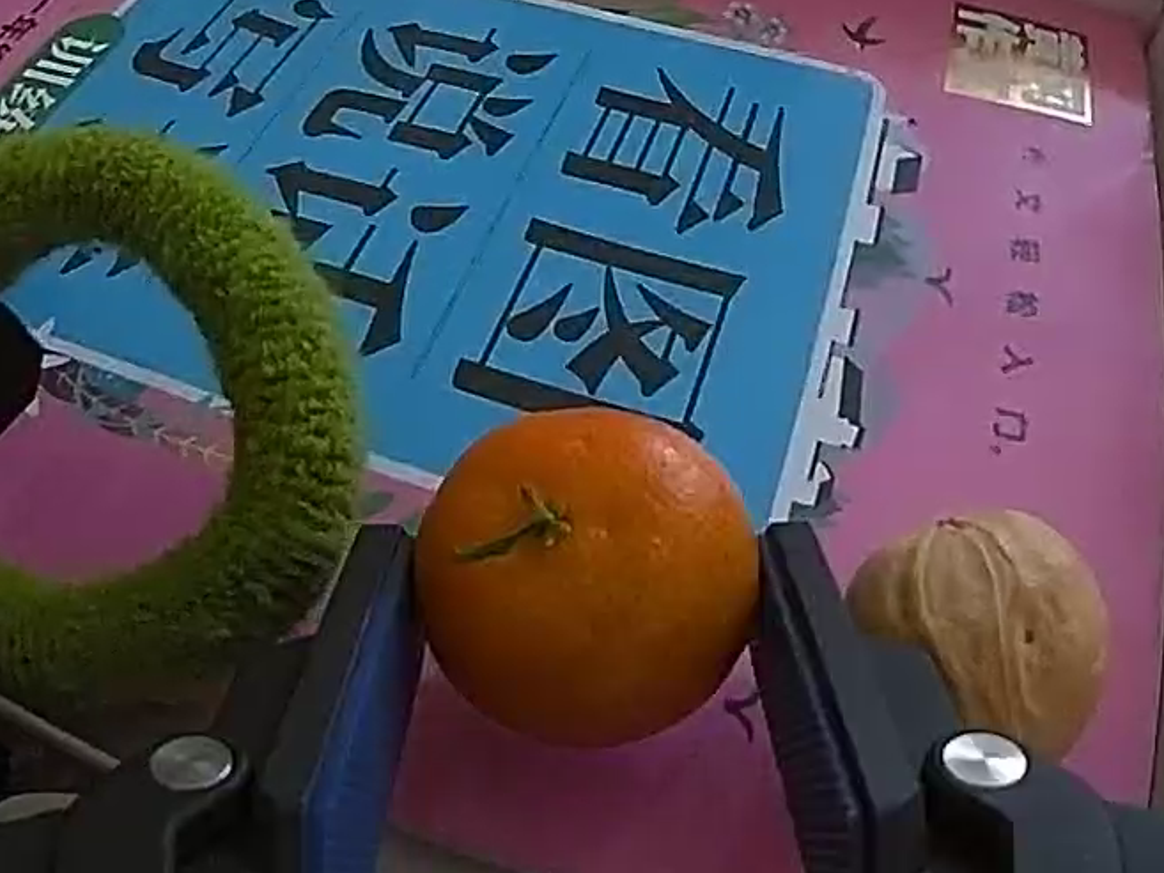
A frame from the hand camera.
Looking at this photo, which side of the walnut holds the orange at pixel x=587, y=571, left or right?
Left.
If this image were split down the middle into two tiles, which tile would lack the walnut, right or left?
Left.
